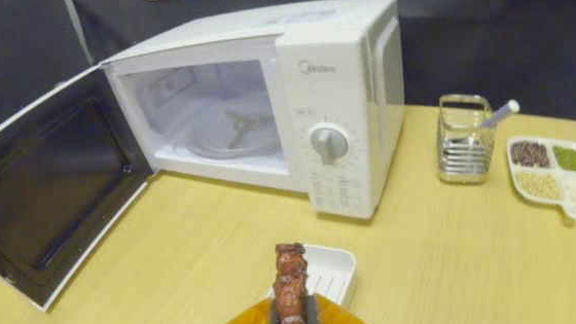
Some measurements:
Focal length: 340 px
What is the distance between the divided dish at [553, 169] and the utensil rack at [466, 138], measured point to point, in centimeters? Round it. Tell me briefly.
Straight line: 17 cm.
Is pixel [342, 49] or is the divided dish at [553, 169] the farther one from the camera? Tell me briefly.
The divided dish at [553, 169] is further.
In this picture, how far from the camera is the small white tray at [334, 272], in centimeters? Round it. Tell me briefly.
Approximately 32 cm.
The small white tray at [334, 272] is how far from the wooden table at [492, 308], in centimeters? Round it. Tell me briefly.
The distance is about 18 cm.
